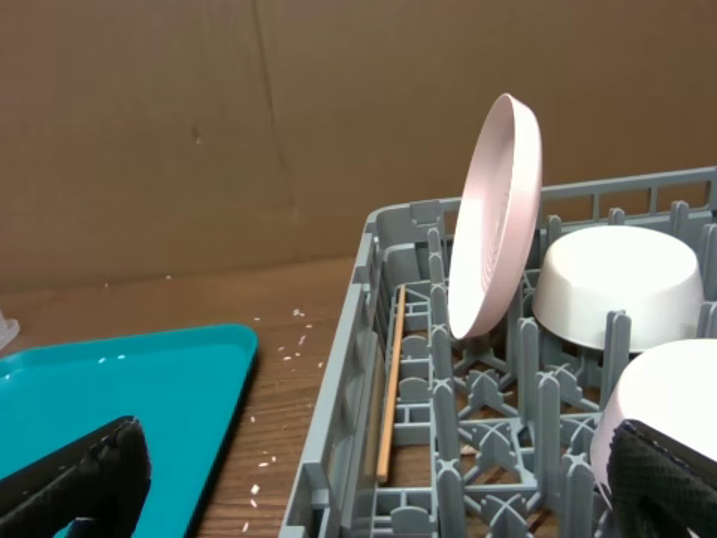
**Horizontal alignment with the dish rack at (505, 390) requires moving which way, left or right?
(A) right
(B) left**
A

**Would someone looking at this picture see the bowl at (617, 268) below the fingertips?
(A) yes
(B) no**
B

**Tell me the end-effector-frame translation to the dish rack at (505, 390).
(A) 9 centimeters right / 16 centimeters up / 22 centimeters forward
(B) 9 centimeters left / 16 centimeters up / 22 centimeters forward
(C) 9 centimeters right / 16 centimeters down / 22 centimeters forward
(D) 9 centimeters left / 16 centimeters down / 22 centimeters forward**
C

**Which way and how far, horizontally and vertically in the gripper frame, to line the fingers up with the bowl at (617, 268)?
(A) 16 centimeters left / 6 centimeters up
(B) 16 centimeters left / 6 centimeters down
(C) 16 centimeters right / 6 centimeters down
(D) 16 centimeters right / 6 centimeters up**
C

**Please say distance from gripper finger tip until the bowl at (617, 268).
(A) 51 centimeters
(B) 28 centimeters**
B

